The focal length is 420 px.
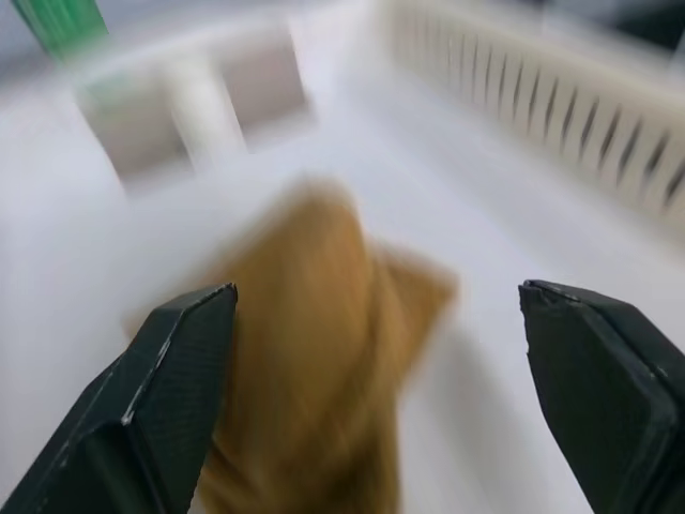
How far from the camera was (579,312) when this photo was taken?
7.4 centimetres

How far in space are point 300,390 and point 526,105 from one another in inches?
6.56

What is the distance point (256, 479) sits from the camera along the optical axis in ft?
0.28

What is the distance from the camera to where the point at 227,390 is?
0.09 m

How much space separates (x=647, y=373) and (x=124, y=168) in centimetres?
22.7

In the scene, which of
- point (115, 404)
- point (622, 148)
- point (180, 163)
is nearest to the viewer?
point (115, 404)

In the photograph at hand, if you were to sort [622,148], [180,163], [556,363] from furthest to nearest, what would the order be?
[180,163] → [622,148] → [556,363]

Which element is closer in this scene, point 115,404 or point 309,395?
point 115,404

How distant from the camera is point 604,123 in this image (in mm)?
161

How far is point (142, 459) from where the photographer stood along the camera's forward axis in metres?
0.06

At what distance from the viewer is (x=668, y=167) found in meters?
0.15

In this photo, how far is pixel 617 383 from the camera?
6.4 cm

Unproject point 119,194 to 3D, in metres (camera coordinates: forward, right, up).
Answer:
(0.217, -0.113, 0.033)

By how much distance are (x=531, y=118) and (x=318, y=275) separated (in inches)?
5.78

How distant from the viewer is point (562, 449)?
0.262 feet

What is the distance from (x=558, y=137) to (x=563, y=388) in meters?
0.14

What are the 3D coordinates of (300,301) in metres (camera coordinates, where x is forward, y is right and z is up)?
(0.096, -0.008, -0.010)

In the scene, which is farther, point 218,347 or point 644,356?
point 218,347

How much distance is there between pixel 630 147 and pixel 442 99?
0.10 meters

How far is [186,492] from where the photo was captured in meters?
0.07

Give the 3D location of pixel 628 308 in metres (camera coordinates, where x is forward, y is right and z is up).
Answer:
(0.072, 0.050, -0.009)

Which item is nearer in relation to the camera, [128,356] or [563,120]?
[128,356]
